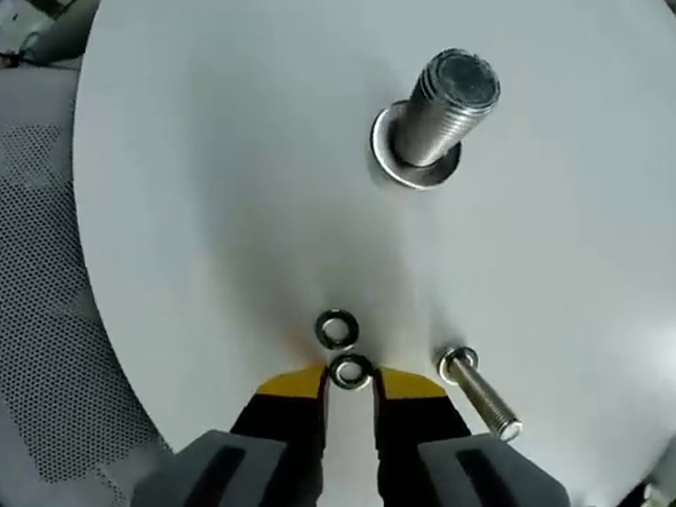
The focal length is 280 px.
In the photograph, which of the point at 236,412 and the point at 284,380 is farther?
the point at 236,412

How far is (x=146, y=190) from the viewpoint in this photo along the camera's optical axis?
0.124 meters

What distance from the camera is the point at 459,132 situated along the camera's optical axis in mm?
67

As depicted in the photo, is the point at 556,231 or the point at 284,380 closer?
the point at 284,380

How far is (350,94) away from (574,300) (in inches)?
6.55

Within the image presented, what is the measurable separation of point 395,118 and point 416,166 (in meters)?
0.021

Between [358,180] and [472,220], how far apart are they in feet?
0.183

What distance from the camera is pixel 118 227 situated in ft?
0.413

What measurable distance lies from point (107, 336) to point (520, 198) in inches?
10.07

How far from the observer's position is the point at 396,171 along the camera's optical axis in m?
0.104

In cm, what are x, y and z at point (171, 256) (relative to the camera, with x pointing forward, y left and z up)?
(12.5, 8.4, -0.2)

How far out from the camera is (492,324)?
0.400ft

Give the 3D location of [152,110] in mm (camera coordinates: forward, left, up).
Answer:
(121, 107, 81)

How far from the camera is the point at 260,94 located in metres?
0.118

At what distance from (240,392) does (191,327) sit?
4.3 centimetres

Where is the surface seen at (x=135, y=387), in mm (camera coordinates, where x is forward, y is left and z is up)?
(133, 132, -88)

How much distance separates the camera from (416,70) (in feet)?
0.377

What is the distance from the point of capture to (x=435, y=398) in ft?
0.274

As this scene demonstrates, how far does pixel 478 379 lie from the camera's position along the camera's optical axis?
0.301 feet

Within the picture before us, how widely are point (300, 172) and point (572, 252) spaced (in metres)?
0.152
